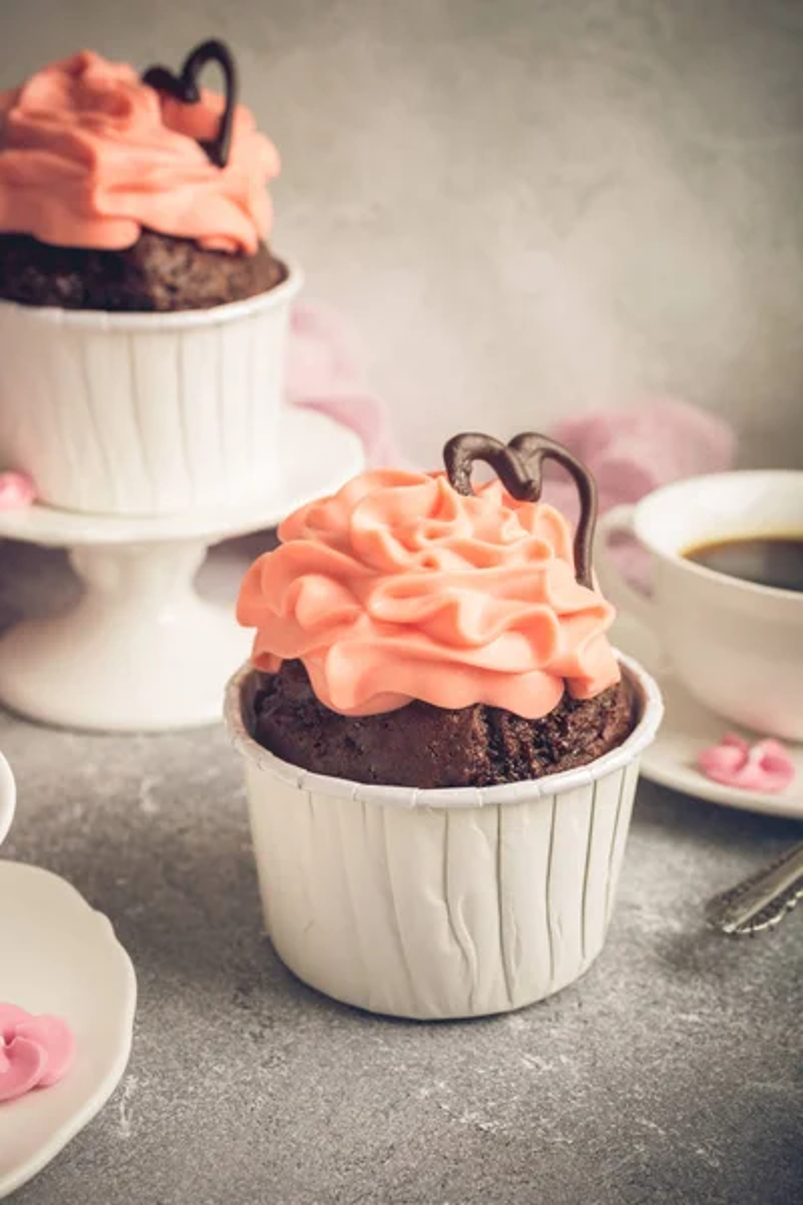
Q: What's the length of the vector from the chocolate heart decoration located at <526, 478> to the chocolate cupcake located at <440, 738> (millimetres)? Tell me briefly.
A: It's about 48 millimetres.
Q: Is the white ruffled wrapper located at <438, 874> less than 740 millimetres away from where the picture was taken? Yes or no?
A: yes
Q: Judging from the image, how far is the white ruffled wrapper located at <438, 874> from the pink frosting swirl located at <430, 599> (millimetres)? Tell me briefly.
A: It comes to 44 millimetres.
